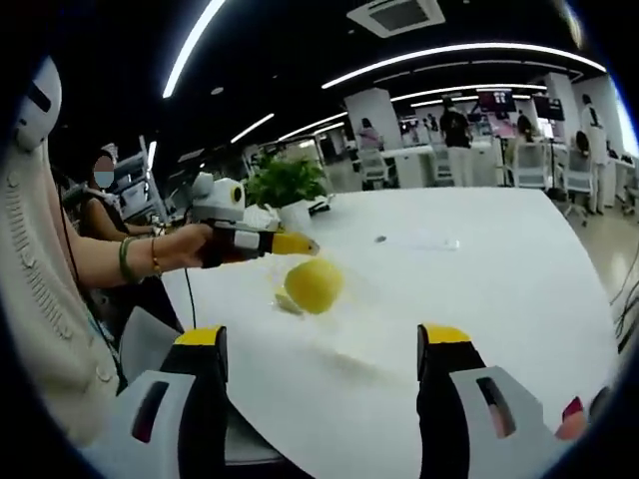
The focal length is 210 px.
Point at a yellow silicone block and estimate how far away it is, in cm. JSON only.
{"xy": [314, 283], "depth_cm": 28.0}
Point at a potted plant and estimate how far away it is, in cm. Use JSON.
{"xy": [283, 185], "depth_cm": 87.0}
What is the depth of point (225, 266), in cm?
82.2
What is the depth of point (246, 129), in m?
4.906
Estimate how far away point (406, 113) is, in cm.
489.5
